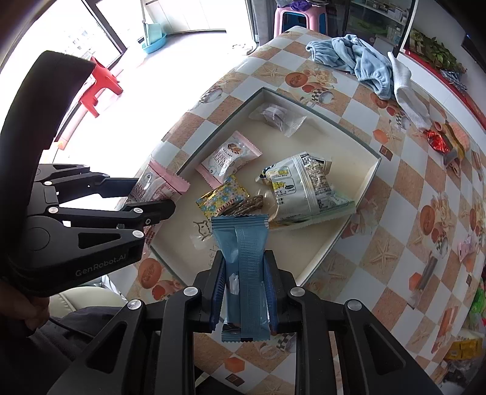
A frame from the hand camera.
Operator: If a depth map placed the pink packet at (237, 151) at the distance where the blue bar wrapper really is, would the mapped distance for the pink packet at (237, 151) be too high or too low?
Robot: Too low
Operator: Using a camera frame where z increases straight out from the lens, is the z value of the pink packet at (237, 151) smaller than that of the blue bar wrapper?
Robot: No
